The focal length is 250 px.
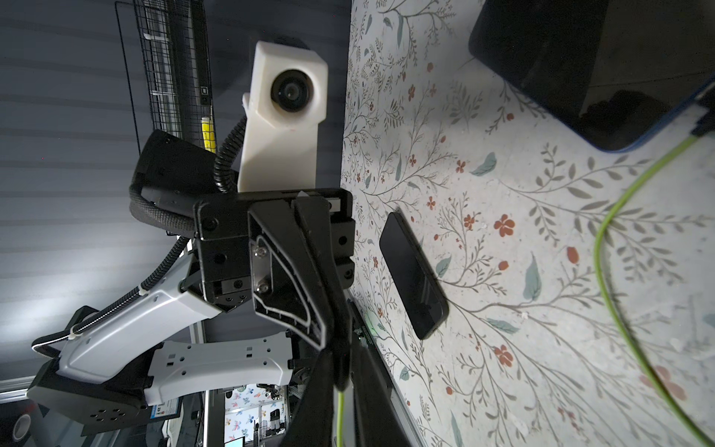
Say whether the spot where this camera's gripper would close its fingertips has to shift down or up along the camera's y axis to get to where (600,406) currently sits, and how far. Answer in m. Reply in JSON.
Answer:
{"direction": "down", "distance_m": 0.046}

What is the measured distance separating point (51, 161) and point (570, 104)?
80.1cm

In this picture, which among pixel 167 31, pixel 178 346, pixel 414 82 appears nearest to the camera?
pixel 414 82

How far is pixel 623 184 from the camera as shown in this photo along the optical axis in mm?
129

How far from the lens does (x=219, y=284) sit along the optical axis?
0.152 metres

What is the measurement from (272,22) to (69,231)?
60.9 cm

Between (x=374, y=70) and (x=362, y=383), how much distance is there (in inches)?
17.32

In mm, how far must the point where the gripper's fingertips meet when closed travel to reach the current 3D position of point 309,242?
49

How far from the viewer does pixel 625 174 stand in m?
0.128

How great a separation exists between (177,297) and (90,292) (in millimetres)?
576

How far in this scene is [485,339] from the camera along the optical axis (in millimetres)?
213

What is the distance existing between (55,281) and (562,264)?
895mm

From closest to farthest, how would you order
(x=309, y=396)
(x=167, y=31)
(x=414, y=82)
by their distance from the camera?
(x=309, y=396) → (x=414, y=82) → (x=167, y=31)

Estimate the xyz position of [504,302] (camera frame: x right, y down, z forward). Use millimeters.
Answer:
(123, 60, 195)

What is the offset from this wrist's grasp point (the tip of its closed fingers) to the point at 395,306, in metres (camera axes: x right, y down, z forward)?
(0.071, 0.068, 0.272)

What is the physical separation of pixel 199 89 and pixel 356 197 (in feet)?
1.057

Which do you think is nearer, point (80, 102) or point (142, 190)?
point (142, 190)

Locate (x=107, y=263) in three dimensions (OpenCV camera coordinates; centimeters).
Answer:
(-55.4, 9.6, 58.1)

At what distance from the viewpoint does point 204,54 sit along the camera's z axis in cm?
39.8

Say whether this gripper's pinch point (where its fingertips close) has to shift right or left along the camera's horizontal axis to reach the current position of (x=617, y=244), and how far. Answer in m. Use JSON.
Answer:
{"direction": "right", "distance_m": 0.142}

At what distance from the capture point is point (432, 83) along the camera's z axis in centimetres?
27.3

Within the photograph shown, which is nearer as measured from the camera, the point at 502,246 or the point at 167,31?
the point at 502,246

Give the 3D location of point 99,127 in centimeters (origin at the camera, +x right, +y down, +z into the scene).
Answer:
(-49.4, -17.1, 50.1)

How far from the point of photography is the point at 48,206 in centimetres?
51.9

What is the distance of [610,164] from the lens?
0.134 m

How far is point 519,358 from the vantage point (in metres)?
0.184

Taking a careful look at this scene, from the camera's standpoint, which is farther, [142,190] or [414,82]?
[414,82]
